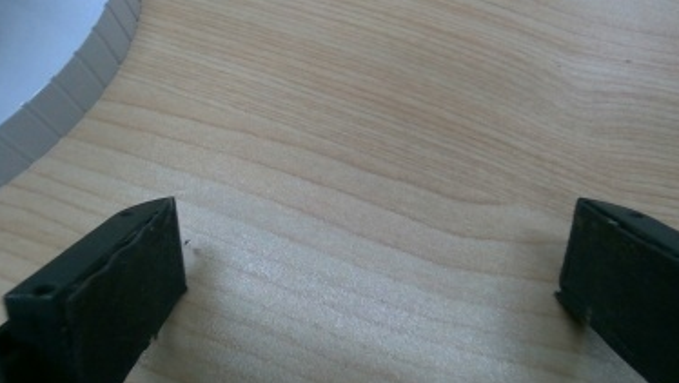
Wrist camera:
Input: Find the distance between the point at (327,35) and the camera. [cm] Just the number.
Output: 13.4
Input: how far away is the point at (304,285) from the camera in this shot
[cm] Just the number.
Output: 9.7
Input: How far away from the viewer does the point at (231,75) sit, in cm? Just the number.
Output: 12.6
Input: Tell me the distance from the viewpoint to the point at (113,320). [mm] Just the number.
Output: 61
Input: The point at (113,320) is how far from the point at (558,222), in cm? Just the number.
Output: 10.3
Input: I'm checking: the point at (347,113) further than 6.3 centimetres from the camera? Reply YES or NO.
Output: YES
